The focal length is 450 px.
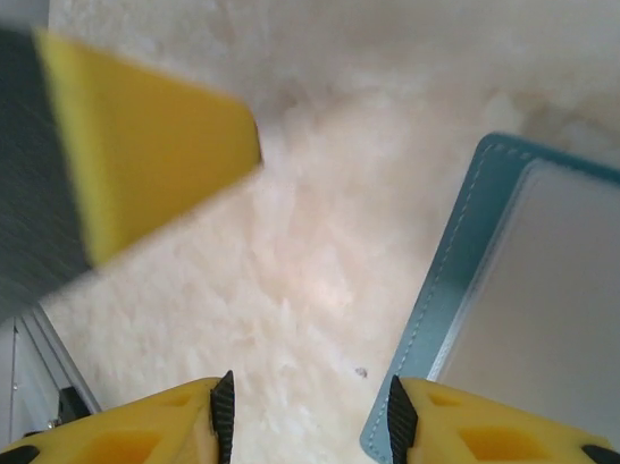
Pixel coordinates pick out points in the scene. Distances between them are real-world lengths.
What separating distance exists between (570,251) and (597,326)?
1.7 cm

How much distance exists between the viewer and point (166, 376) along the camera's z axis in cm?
26.7

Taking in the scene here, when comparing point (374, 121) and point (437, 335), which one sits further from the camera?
point (374, 121)

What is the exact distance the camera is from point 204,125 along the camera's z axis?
79 mm

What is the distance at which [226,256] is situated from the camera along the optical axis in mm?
217

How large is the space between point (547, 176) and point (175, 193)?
3.23 inches

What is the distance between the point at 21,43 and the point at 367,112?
4.42 inches

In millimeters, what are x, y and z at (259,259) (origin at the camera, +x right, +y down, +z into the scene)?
(-22, 12, 199)

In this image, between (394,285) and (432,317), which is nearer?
(432,317)

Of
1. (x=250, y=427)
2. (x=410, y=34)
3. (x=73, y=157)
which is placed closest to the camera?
(x=73, y=157)

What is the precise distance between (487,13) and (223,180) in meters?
0.092

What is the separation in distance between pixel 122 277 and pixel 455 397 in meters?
0.280

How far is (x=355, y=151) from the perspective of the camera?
0.520 feet

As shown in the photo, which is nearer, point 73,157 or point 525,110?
point 73,157

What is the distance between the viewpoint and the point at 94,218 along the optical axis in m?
0.066

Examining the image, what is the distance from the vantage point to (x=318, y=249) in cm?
17.3

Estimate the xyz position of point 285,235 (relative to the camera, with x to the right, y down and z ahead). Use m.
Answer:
(-0.010, 0.001, 0.187)

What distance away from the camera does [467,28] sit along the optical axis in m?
0.128

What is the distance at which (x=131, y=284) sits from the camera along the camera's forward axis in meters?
0.300

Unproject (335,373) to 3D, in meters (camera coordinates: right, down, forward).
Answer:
(0.010, 0.054, 0.168)

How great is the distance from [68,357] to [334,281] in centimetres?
34.2

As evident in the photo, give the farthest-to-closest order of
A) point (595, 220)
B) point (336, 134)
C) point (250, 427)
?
point (250, 427) > point (336, 134) > point (595, 220)

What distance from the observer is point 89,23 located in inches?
13.46
